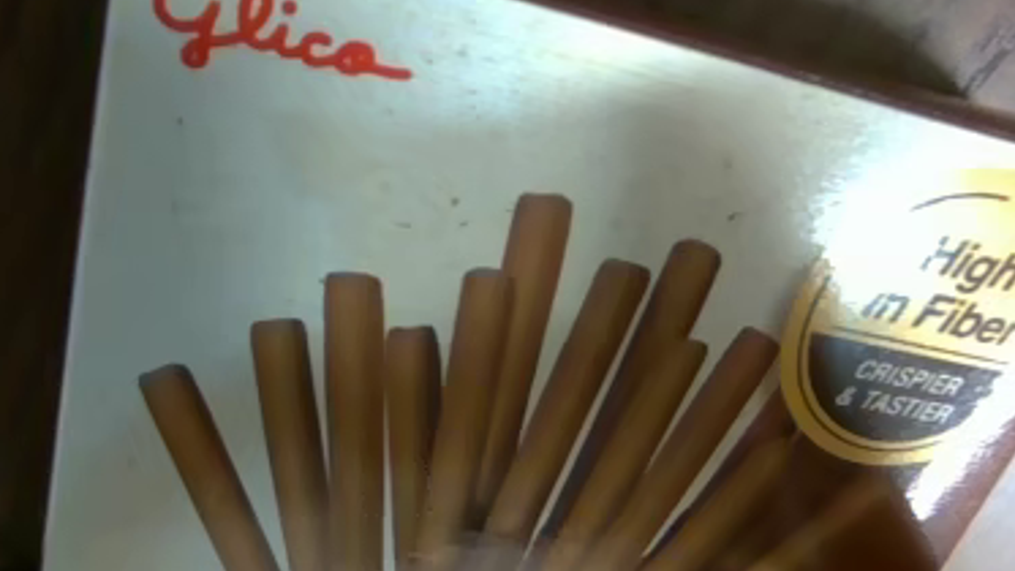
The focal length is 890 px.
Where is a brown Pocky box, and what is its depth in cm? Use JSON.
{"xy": [580, 319], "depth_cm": 7.0}
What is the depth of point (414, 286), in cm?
6.8
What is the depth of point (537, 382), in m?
0.07
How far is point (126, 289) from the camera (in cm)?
6.7
